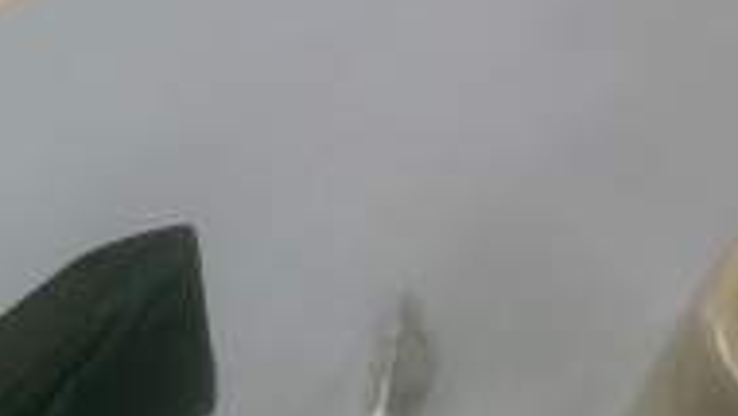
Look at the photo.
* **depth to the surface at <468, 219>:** 27.0 centimeters
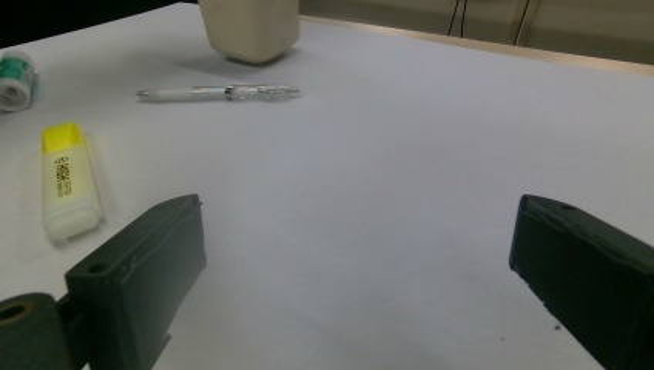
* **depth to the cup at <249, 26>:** 31.1 centimeters
